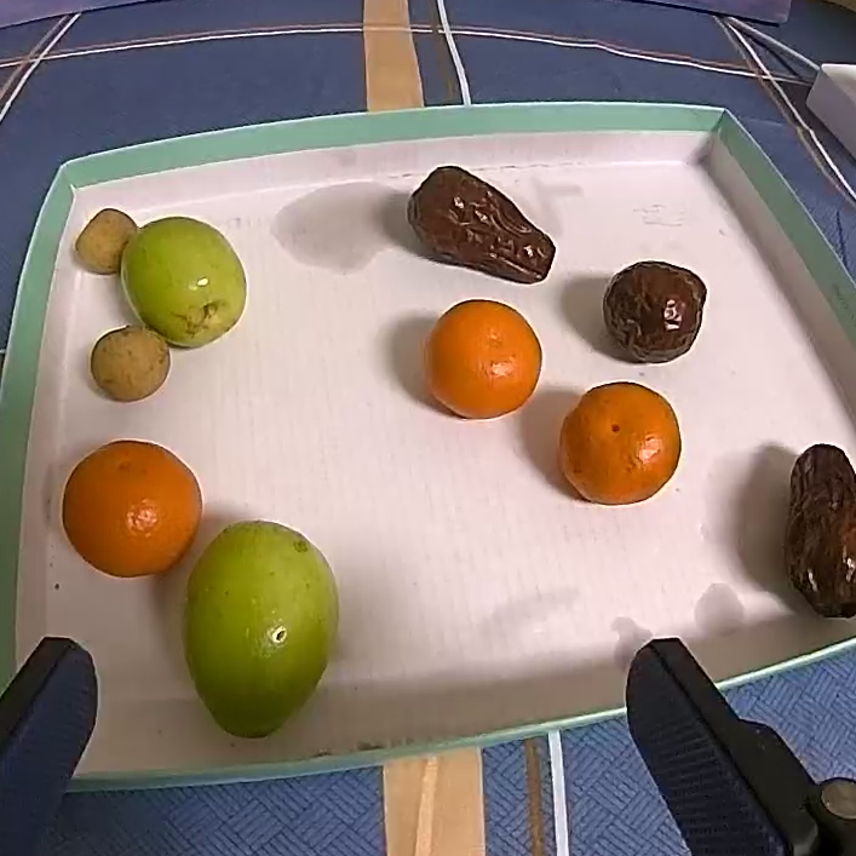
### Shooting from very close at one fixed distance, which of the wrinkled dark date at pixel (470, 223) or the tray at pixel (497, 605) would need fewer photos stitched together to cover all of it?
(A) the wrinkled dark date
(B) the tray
A

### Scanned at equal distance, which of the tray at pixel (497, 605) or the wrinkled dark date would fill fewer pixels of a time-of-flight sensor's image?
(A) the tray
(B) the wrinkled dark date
B

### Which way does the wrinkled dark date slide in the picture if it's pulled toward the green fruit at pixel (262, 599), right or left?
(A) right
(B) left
B

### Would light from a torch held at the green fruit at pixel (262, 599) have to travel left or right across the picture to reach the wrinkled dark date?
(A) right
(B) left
A

